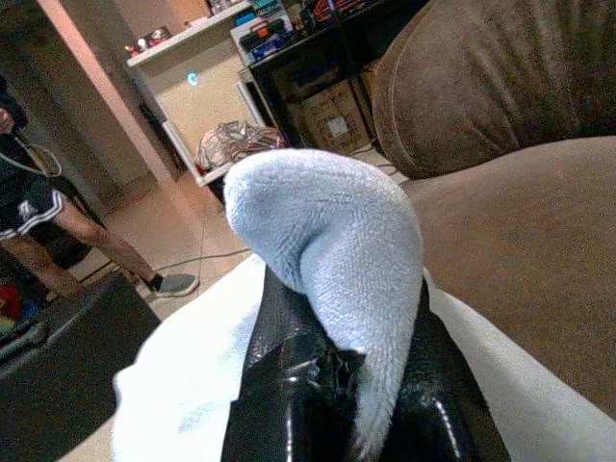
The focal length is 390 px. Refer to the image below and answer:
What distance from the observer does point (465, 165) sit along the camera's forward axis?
0.721 meters

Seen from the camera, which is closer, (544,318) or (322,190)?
(322,190)

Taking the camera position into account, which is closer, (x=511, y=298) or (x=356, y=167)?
(x=356, y=167)

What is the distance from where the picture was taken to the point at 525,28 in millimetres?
633

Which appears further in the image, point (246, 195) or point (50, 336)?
point (50, 336)

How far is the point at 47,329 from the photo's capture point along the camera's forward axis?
3.790ft

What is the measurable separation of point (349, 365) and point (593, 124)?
2.457 feet

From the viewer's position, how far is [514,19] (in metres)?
0.637

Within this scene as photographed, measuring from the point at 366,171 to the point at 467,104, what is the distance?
0.709 meters

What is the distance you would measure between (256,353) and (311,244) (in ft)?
0.067

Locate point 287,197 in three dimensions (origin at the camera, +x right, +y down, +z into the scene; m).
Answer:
(-0.003, -0.004, 0.062)

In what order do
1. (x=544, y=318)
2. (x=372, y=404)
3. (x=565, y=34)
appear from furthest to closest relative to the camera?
1. (x=565, y=34)
2. (x=544, y=318)
3. (x=372, y=404)

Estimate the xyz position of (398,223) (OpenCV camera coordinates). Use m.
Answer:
(0.015, 0.000, 0.063)

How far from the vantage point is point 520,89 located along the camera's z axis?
0.661m

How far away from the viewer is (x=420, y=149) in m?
0.725

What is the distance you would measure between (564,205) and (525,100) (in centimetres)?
28.4

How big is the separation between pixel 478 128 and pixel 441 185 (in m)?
0.134

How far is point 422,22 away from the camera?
27.64 inches

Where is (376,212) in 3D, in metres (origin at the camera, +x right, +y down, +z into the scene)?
(0.011, -0.002, 0.062)

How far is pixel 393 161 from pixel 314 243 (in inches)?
29.43

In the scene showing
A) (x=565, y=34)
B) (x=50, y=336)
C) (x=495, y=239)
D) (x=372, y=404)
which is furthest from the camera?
(x=50, y=336)

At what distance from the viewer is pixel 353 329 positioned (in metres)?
0.060

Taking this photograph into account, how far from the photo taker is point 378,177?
0.219ft
